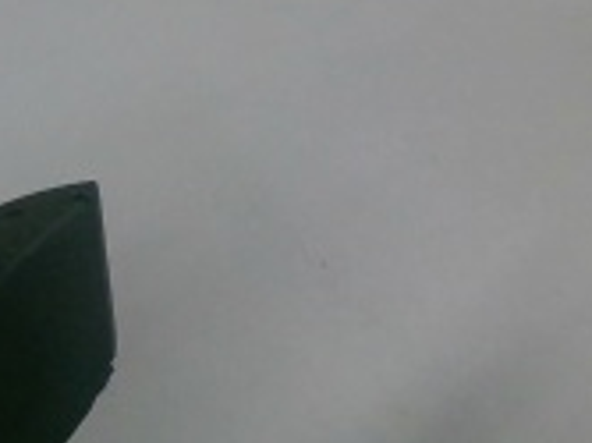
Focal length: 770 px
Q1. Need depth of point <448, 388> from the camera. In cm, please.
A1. about 17.7 cm

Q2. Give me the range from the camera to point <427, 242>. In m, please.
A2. about 0.201 m

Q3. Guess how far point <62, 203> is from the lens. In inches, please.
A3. about 3.3 in

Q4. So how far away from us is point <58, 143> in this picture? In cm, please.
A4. about 19.8 cm

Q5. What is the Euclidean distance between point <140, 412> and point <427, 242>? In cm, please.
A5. about 8.2 cm

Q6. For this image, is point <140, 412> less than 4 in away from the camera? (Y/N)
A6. N

